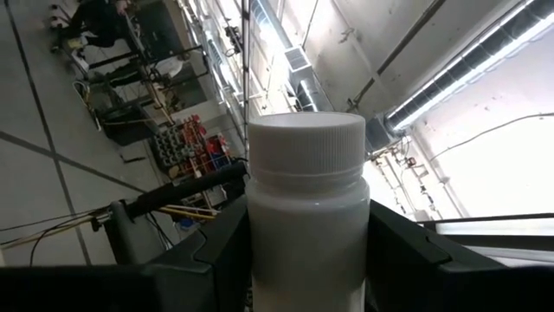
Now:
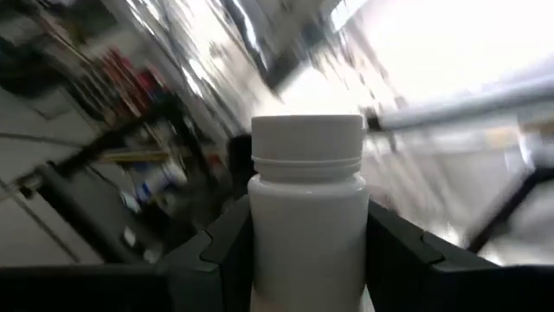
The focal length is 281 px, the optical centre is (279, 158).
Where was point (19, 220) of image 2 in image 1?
[71, 247]
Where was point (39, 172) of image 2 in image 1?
[111, 207]
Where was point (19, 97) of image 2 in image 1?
[111, 141]
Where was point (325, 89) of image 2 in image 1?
[380, 184]
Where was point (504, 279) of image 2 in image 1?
on the gripper
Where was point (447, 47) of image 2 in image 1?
[520, 164]
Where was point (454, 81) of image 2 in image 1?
[528, 201]
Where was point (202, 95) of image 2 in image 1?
hidden
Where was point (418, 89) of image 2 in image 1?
[484, 202]
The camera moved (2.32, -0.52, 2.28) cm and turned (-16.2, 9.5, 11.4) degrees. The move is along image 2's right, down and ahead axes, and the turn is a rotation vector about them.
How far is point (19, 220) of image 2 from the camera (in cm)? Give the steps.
Match in image 1: (71, 247)
Lens distortion: small
Corrected for the turn = (71, 247) rotated by (16.2, -9.5, -11.4) degrees = (25, 218)
Shift in x = 25 - 19 = 6 px, too small to triangulate
Depth by eye ≈ 206.3 cm
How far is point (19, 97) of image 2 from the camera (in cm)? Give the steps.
Match in image 1: (111, 141)
Lens distortion: small
Corrected for the turn = (111, 141) rotated by (16.2, -9.5, -11.4) degrees = (22, 96)
Shift in x = 22 - 19 = 3 px, too small to triangulate
Depth by eye ≈ 343.4 cm
